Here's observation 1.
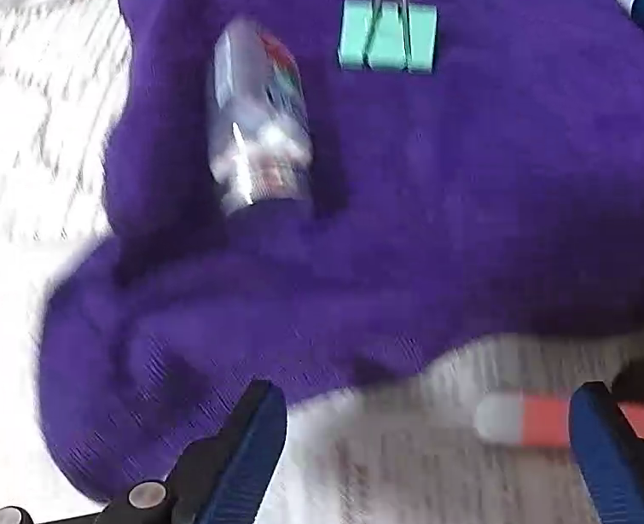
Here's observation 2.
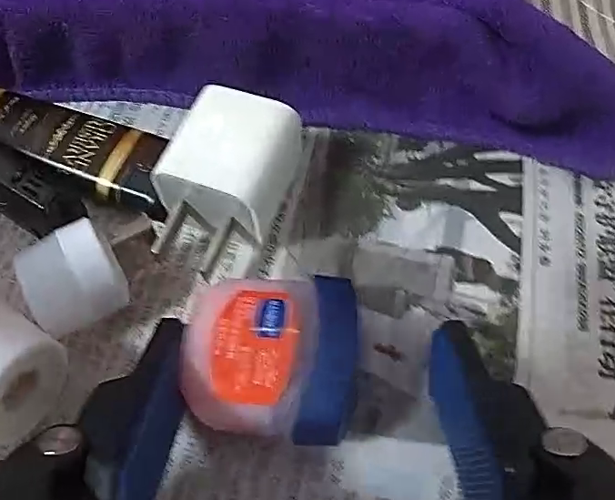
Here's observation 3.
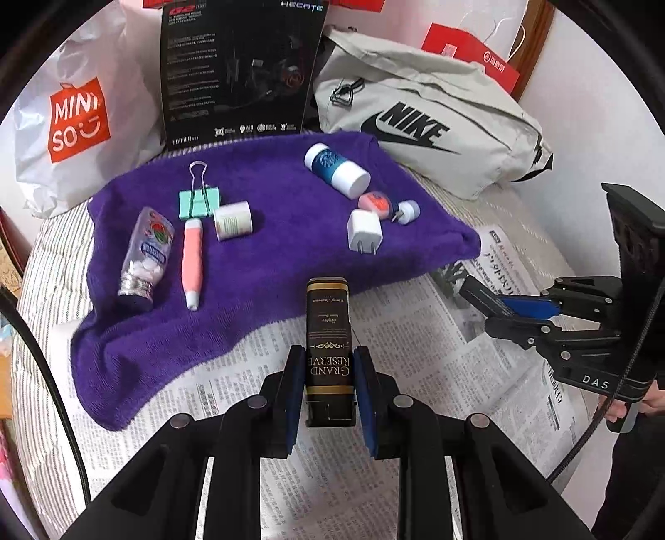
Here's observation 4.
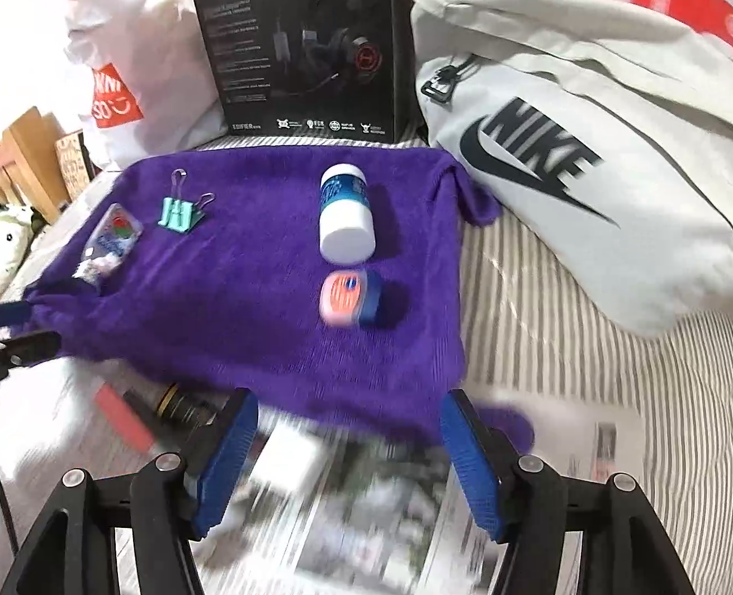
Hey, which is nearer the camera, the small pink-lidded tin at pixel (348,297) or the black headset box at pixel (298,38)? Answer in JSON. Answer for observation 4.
{"estimate": "small pink-lidded tin"}
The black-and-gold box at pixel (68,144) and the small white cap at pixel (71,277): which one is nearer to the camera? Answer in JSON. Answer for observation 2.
{"estimate": "small white cap"}
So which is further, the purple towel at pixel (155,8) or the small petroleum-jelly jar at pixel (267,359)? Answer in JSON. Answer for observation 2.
{"estimate": "purple towel"}
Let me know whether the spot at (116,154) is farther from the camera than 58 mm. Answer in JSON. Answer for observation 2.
{"estimate": true}
